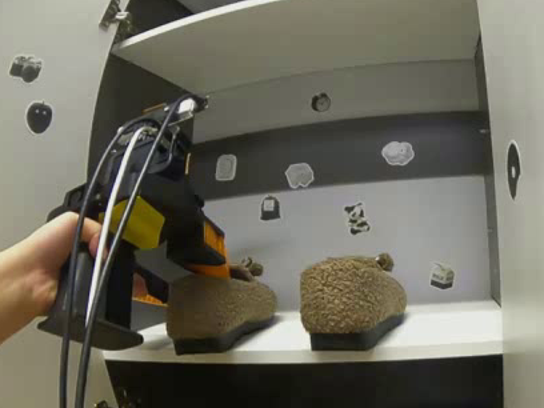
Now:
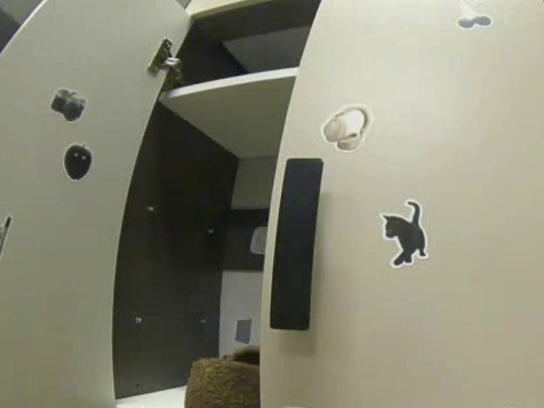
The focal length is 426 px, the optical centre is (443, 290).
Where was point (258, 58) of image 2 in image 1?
[204, 0]
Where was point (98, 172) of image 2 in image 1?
[58, 124]
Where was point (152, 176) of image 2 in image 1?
[110, 123]
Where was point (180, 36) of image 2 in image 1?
out of view
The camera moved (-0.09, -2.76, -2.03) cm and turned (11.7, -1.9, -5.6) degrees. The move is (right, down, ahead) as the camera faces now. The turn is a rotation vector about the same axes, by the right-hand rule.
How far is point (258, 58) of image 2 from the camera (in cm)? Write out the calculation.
Same point in image 1: (204, 0)
Lens distortion: too large to triangulate
Estimated depth: about 63.1 cm
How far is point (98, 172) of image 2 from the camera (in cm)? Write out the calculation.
Same point in image 1: (58, 124)
Lens distortion: too large to triangulate
Estimated depth: about 35.9 cm
